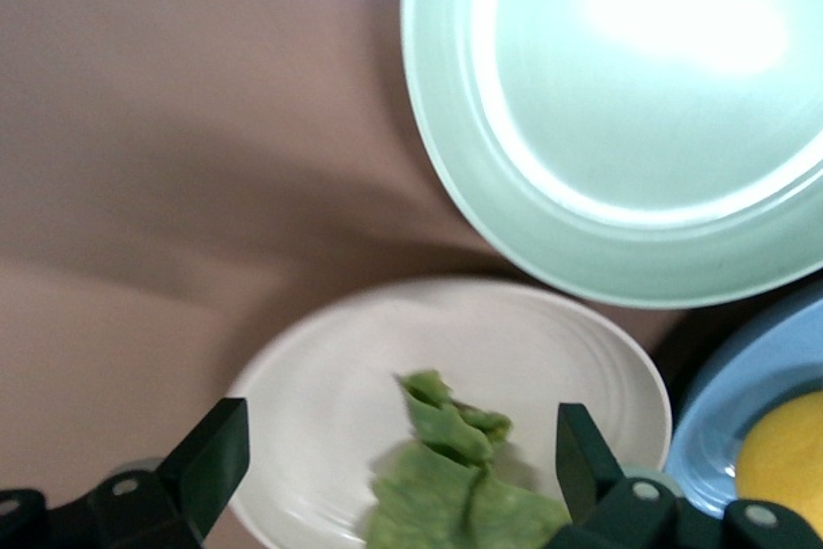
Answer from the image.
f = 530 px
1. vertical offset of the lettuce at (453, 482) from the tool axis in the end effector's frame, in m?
It's 0.056 m down in the gripper's frame.
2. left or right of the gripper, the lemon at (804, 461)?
The answer is right.
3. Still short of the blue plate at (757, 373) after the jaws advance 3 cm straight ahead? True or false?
true
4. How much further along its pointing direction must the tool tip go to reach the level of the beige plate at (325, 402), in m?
Around 0.064 m to go.
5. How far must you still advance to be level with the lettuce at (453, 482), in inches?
It's 2.5 in.
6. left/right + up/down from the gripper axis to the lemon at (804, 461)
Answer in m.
Go 0.170 m right and 0.043 m down.
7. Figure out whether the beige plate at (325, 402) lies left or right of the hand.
Easy: left.
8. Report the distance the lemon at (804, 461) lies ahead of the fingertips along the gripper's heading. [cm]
Approx. 5.8 cm.
